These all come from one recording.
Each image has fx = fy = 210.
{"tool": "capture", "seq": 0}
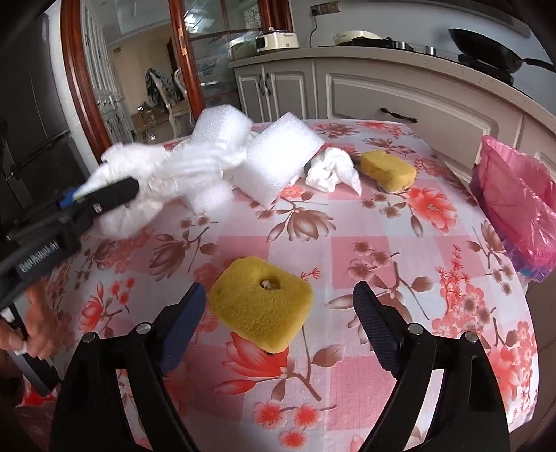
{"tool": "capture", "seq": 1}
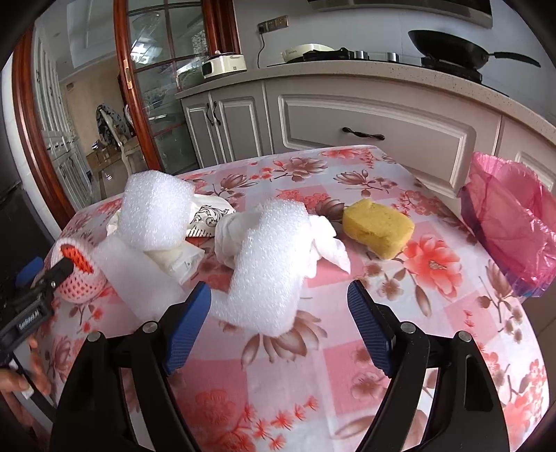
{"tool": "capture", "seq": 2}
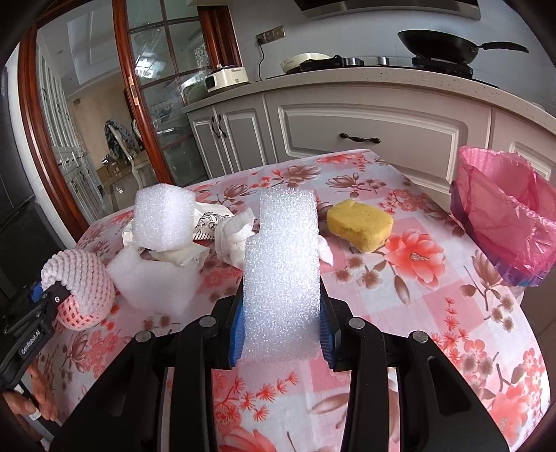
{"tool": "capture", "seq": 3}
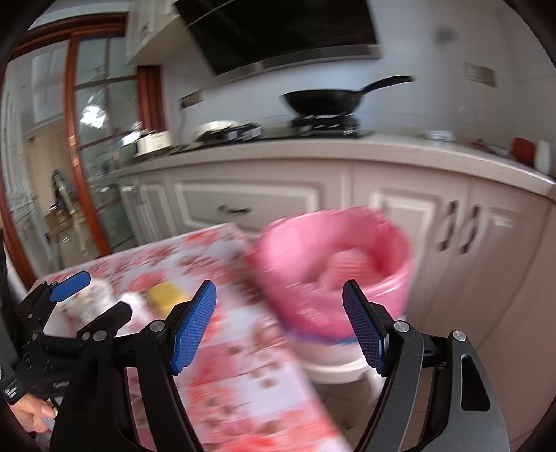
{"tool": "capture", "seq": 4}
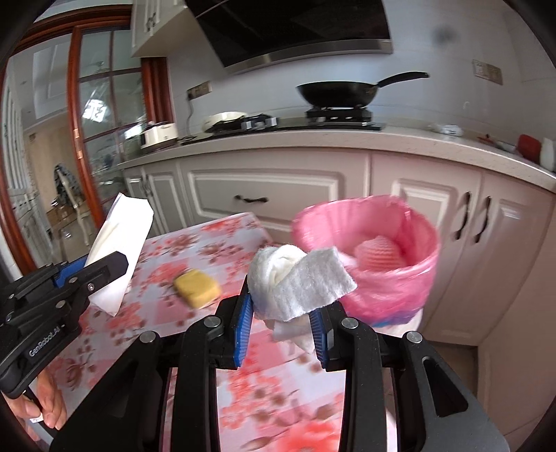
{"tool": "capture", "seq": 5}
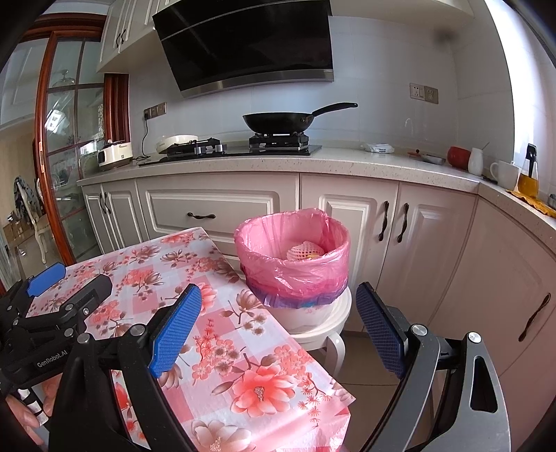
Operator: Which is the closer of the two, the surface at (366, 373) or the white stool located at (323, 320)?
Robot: The white stool located at (323, 320).
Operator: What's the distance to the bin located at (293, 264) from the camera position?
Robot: 345 millimeters.
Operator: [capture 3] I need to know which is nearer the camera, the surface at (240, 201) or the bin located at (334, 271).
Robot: The bin located at (334, 271).
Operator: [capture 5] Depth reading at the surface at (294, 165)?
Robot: 569 millimeters.
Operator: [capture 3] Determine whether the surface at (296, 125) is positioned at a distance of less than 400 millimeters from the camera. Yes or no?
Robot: No.
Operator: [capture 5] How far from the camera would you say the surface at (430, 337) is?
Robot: 64 millimeters.
